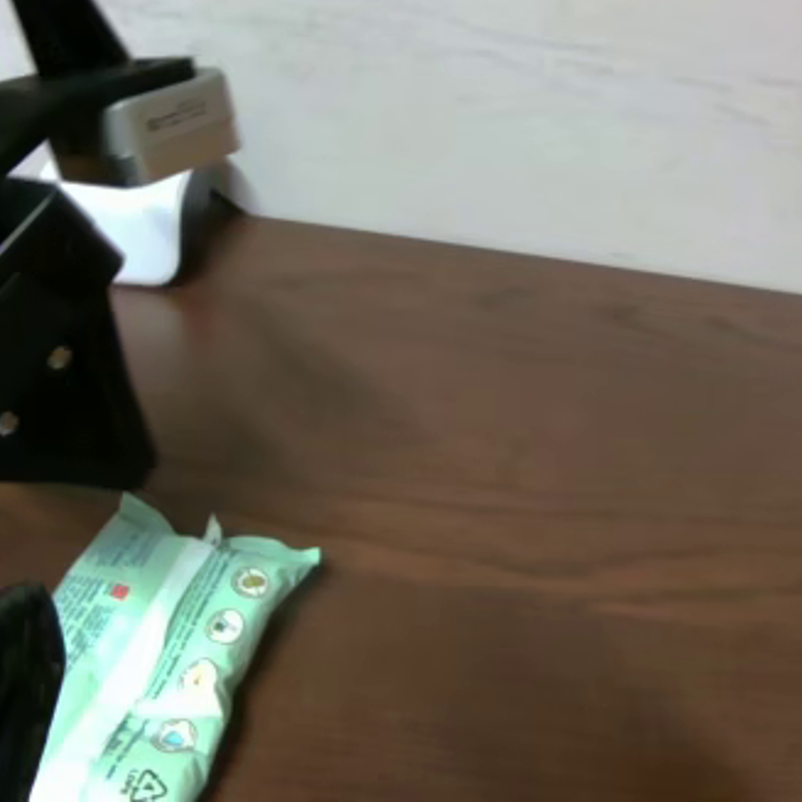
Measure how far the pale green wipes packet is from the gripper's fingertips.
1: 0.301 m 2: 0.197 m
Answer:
2
